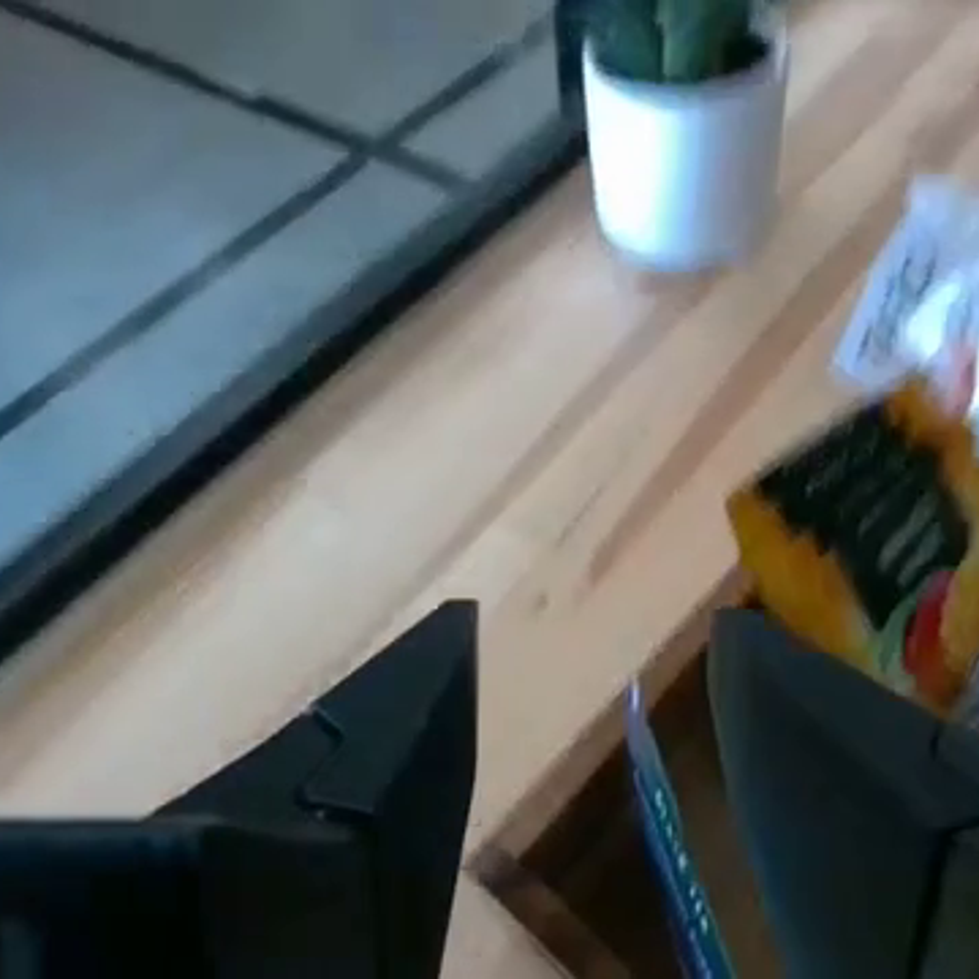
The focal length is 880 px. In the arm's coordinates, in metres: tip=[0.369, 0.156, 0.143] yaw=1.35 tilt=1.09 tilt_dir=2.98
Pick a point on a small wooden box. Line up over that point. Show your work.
Small wooden box: pixel (558, 844)
Spot straight below the gripper: (642, 956)
Offset right in the image ~ -0.016 m
Offset up in the image ~ 0.018 m
Image right, in the arm's axes = (cos(yaw), sin(yaw)) = (cos(1.35), sin(1.35)) = (0.219, 0.976)
Image up, in the arm's axes = (-sin(yaw), cos(yaw)) = (-0.976, 0.219)
Move = offset right * image right + offset up * image up = -0.016 * (0.219, 0.976) + 0.018 * (-0.976, 0.219) = (-0.021, -0.012) m
Target = tip + move = (0.369, 0.156) + (-0.021, -0.012) = (0.348, 0.144) m
Length of the move = sqrt((-0.021)**2 + (-0.012)**2) = 0.024 m
Already lined up (within 0.02 m)? 0.024 >= 0.02, so no
